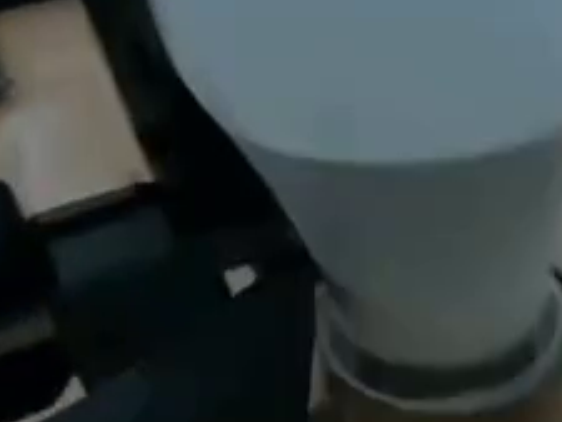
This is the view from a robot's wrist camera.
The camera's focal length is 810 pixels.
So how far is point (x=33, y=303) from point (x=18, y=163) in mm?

199 mm

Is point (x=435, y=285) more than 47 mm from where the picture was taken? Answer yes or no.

yes

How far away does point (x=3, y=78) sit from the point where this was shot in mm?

412 mm

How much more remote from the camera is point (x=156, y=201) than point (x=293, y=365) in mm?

84 mm

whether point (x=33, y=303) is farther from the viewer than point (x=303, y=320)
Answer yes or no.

yes

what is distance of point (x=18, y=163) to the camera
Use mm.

350 mm

